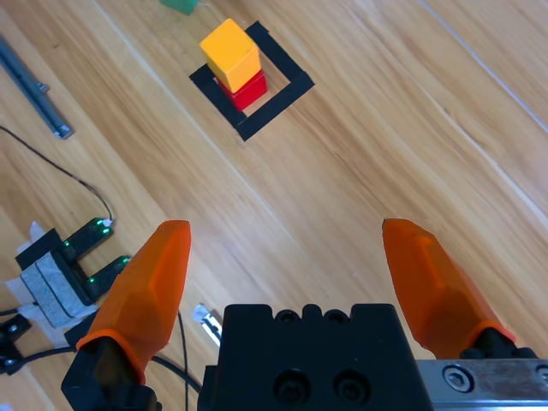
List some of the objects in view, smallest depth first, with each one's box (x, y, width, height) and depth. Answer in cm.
grey metal bar: [417, 359, 131, 52], 7.3 cm
yellow block: [200, 19, 60, 73], 29.9 cm
red block: [217, 69, 50, 42], 35.2 cm
black electronic device: [15, 218, 114, 88], 36.0 cm
grey metal bar: [0, 35, 74, 105], 37.7 cm

